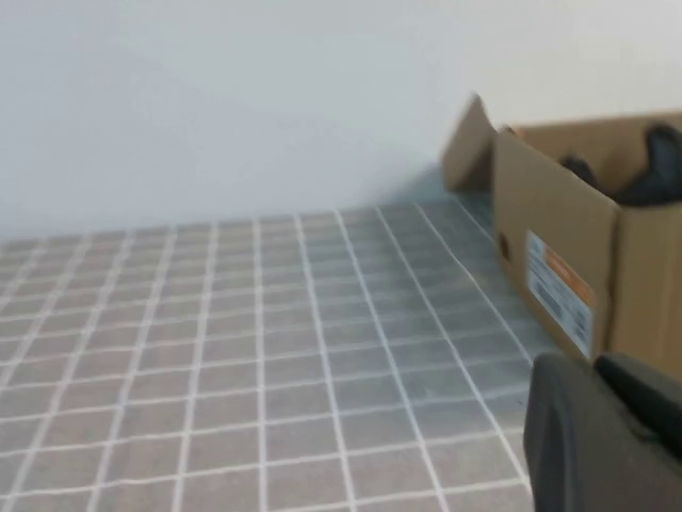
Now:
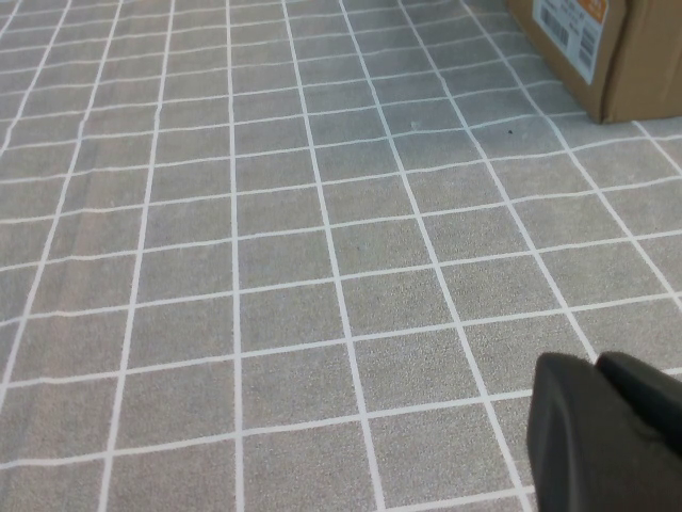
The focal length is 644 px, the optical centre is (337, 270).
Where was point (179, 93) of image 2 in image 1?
[214, 356]
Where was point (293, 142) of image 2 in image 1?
[318, 407]
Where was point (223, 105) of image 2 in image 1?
[253, 369]
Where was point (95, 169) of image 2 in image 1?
[135, 436]
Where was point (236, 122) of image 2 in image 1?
[265, 387]
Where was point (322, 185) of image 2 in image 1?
[346, 454]
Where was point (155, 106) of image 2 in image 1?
[191, 370]
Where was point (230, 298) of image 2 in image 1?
out of view
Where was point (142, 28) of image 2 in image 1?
[182, 290]
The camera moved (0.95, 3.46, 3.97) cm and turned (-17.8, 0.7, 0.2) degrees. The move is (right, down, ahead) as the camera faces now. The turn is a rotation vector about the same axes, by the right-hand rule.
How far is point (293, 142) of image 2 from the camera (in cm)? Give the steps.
Match in image 1: (318, 407)
Lens distortion: small
With the camera's turn undone = (318, 407) rotated by (17.8, -0.7, -0.2) degrees = (311, 205)
Shift in y = 205 − 142 = 63 px
Pixels from centre = 205 − 270 = -65 px
Depth = (focal length × move down − pixels from centre × move ahead) / shift = (644 × 3.46 − (-65) × 3.97) / 63 = (2228.24 − (-258.05)) / 63 = 2486.29 / 63 = 39.5 cm
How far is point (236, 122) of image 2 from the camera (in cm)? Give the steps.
Match in image 1: (265, 387)
Lens distortion: small
With the camera's turn undone = (265, 387) rotated by (17.8, -0.7, -0.2) degrees = (258, 185)
Shift in y = 185 − 122 = 63 px
Pixels from centre = 185 − 270 = -85 px
Depth = (focal length × move down − pixels from centre × move ahead) / shift = (644 × 3.46 − (-85) × 3.97) / 63 = (2228.24 − (-337.45)) / 63 = 2565.69 / 63 = 40.7 cm
